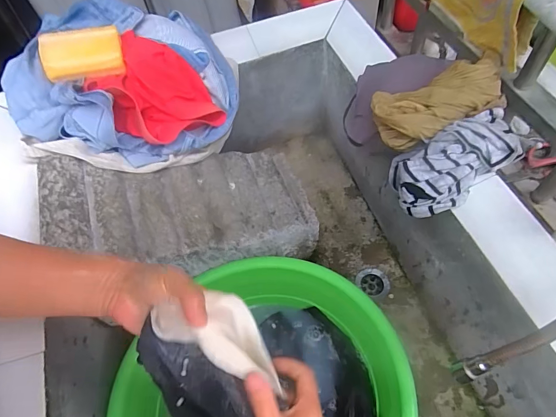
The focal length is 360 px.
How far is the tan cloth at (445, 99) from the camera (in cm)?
46.8
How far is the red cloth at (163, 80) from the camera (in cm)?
54.5
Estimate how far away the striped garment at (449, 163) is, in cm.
45.8
